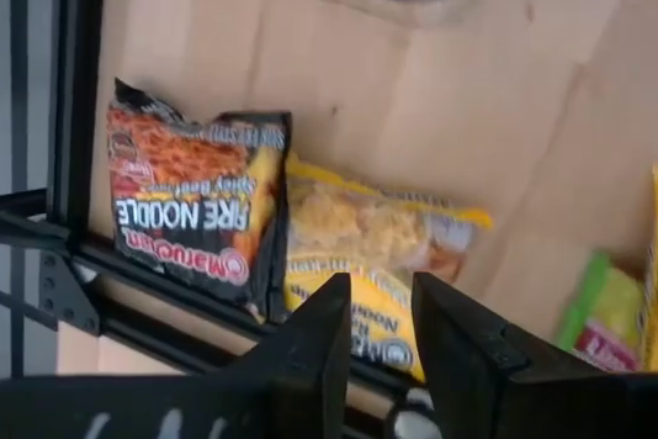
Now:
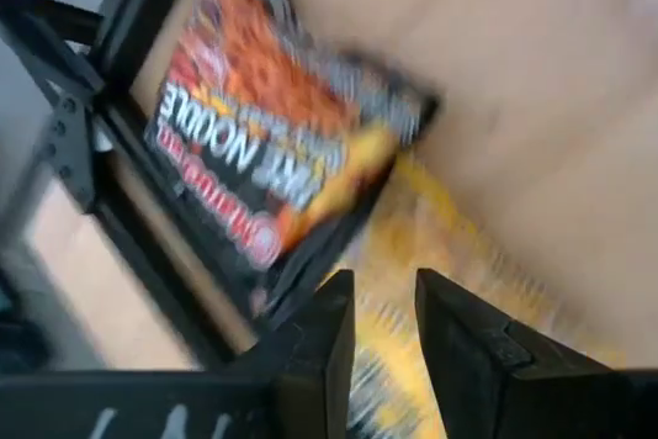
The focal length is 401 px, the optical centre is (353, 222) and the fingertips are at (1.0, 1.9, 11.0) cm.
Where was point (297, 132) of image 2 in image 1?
[218, 183]
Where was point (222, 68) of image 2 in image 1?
[148, 170]
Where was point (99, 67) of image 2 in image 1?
[59, 221]
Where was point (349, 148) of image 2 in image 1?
[253, 174]
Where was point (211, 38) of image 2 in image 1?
[131, 155]
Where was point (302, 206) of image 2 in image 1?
[245, 227]
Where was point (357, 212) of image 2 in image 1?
[281, 211]
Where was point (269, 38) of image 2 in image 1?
[169, 135]
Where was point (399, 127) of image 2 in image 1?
[274, 144]
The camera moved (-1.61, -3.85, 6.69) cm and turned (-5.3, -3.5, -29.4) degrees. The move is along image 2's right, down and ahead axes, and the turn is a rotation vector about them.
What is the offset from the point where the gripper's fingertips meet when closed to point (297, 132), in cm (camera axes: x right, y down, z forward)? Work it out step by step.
Match in image 1: (218, 183)
Lens distortion: small
Without the rotation = (218, 183) rotated by (5.3, 3.5, 29.4) degrees = (287, 92)
Shift in y = 92 - 132 = -40 px
Pixels from centre = 92 - 222 = -130 px
Depth = (focal length × move down - pixels from centre × move ahead) / shift = (401 × (-3.85) - (-130) × 6.69) / (-40) = (-1543.85 - (-869.7)) / (-40) = -674.15 / (-40) = 16.9 cm
Right of the camera = (x - centre x) × depth / focal length = (297 - 353) × 16.9 / 401 = -2.4 cm
Down from the camera = (y - centre y) × depth / focal length = (132 - 222) × 16.9 / 401 = -3.8 cm
Offset = (right, down, depth) - fingertips = (-2.4, -3.8, 16.9) - (1.0, 1.9, 11.0) = (-3.4, -5.7, 5.9) cm
Between the fingers? no
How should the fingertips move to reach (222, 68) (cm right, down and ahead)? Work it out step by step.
Match in image 1: (148, 170)
Lens distortion: small
Without the rotation = (148, 170) rotated by (5.3, 3.5, 29.4) degrees = (233, 46)
Shift in y = 46 - 68 = -22 px
Pixels from centre = 46 - 222 = -176 px
Depth = (focal length × move down - pixels from centre × move ahead) / shift = (401 × (-3.85) - (-176) × 6.69) / (-22) = (-1543.85 - (-1177.44)) / (-22) = -366.41 / (-22) = 16.7 cm
Right of the camera = (x - centre x) × depth / focal length = (222 - 353) × 16.7 / 401 = -5.5 cm
Down from the camera = (y - centre y) × depth / focal length = (68 - 222) × 16.7 / 401 = -6.4 cm
Offset = (right, down, depth) - fingertips = (-5.5, -6.4, 16.7) - (1.0, 1.9, 11.0) = (-6.5, -8.3, 5.7) cm
Between the fingers? no
